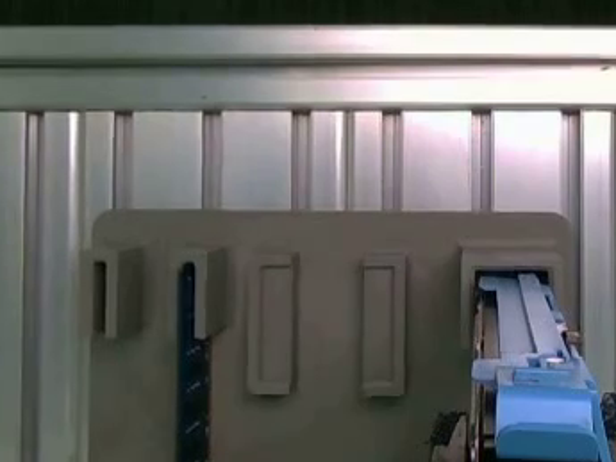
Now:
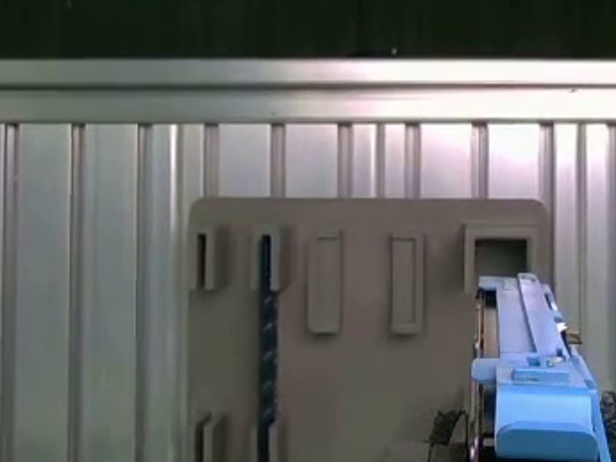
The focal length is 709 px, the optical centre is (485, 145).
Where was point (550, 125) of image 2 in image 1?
[576, 114]
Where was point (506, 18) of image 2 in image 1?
[509, 6]
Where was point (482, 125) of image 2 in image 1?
[486, 114]
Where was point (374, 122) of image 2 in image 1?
[340, 109]
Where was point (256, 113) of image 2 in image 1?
[182, 97]
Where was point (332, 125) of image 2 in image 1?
[285, 114]
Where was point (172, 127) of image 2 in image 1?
[71, 116]
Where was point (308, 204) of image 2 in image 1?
[250, 219]
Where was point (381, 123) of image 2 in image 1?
[349, 111]
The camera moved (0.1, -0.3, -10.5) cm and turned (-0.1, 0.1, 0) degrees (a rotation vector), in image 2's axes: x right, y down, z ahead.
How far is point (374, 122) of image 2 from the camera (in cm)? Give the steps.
Same point in image 1: (340, 109)
Lens distortion: small
With the camera's turn undone = (340, 109) rotated by (0.1, -0.1, 0) degrees = (339, 108)
Parallax in x = 339 - 374 = -35 px
Pixels from centre = 339 - 485 = -146 px
Depth = (focal length · move right - pixels from centre · move ahead) / parallax = (709 · 0.1 - (-146) · (-10.5)) / (-35) = (70.9 - 1533) / (-35) = -1462.1 / (-35) = 41.8 cm
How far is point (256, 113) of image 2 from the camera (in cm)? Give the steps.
Same point in image 1: (182, 97)
Lens distortion: small
With the camera's turn undone = (182, 97) rotated by (0.1, -0.1, 0) degrees = (180, 96)
Parallax in x = 180 - 256 = -76 px
Pixels from centre = 180 - 485 = -305 px
Depth = (focal length · move right - pixels from centre · move ahead) / parallax = (709 · 0.1 - (-305) · (-10.5)) / (-76) = (70.9 - 3202.5) / (-76) = -3131.6 / (-76) = 41.2 cm
